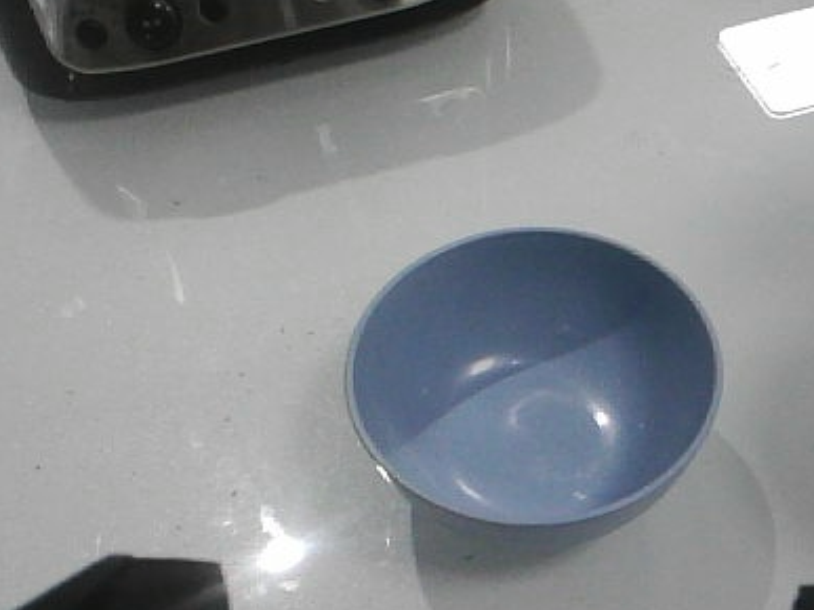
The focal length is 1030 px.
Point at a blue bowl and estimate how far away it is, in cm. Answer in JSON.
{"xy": [535, 369], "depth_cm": 42.5}
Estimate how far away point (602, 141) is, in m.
0.521
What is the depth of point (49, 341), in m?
0.455
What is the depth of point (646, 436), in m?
0.393
